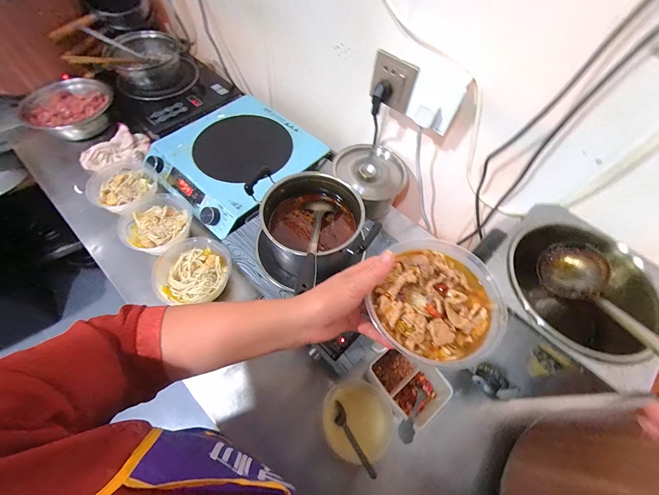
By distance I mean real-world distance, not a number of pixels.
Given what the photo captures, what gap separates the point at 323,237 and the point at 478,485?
0.500 meters

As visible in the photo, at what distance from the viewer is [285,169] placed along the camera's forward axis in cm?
69.6

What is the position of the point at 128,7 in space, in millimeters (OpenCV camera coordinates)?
(-596, -708, 852)

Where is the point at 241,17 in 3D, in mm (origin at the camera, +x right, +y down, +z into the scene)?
(-228, -597, 749)

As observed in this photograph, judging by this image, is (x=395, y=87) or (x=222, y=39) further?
(x=222, y=39)

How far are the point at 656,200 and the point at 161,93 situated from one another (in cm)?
112.4

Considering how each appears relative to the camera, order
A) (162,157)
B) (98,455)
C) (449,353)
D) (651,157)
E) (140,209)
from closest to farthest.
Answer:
(98,455) < (449,353) < (651,157) < (140,209) < (162,157)

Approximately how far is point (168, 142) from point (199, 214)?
23.6 centimetres

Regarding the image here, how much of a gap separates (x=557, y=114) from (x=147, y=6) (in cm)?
105.1

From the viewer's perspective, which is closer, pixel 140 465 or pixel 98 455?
pixel 98 455

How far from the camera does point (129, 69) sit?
752 millimetres

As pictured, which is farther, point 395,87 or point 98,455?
point 395,87

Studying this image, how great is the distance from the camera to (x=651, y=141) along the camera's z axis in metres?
0.417

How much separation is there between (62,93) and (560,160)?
122.5 cm

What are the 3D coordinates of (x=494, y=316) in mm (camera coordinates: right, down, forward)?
(177, 75, 310)

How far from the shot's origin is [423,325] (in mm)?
305

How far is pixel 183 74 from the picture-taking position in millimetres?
825

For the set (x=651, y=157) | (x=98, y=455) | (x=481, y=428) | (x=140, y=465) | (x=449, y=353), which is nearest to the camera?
(x=98, y=455)

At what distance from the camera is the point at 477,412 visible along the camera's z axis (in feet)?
1.747

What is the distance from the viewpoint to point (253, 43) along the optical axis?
0.792 meters

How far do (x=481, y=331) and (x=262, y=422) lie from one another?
0.416 m

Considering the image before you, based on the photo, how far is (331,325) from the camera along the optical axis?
0.301 m

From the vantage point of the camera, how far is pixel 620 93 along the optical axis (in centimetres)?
40.9
